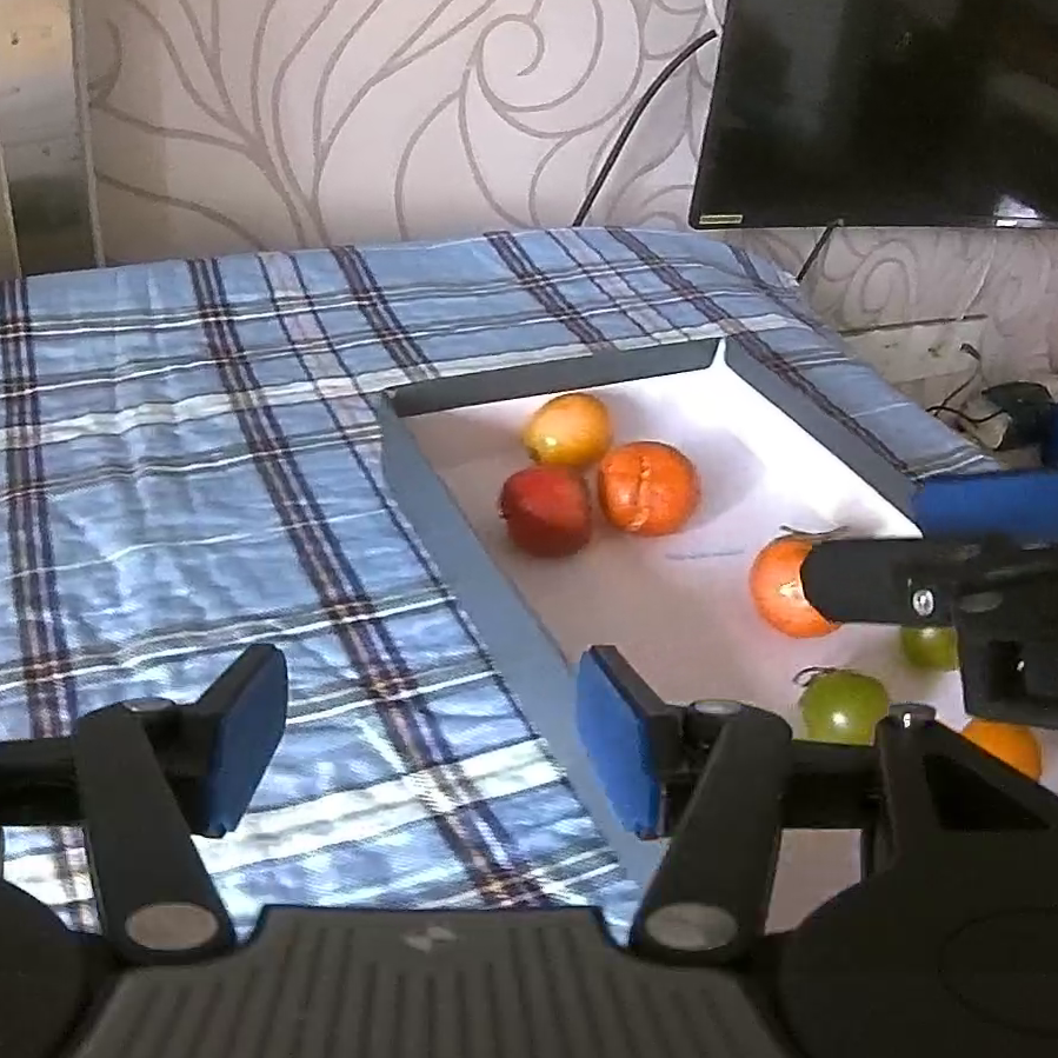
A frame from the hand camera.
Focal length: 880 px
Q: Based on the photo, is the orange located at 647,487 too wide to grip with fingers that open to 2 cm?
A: Yep
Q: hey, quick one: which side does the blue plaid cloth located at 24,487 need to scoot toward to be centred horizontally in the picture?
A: Right
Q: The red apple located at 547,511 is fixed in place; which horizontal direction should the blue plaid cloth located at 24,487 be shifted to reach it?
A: Right
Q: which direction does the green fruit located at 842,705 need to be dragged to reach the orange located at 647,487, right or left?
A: Left
